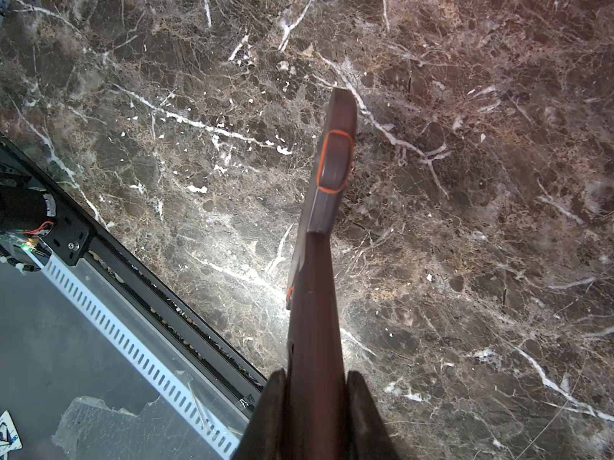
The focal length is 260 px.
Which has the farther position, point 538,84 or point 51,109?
point 51,109

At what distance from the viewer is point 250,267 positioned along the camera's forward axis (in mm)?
352

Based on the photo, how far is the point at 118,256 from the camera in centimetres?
40.9

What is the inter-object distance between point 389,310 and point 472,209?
0.470 feet

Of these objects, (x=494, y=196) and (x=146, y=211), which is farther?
(x=146, y=211)

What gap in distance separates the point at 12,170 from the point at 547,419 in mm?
812

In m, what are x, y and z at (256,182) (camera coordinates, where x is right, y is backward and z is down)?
(-0.067, -0.351, -0.059)

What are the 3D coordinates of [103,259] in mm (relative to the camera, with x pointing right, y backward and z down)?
(-319, -413, 44)

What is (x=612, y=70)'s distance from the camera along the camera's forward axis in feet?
0.85

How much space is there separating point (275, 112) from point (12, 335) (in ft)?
1.89

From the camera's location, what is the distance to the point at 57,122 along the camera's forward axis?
0.44 meters

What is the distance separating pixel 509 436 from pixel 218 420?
0.36 metres

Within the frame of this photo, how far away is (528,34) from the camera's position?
0.28 m

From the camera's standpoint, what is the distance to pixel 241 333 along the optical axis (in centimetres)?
35.4

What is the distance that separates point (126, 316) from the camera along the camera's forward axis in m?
0.40

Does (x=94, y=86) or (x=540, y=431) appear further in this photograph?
(x=94, y=86)

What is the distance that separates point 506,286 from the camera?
27.8cm

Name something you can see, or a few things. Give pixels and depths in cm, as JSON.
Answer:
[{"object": "dark brush", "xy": [327, 191], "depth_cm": 13.5}]
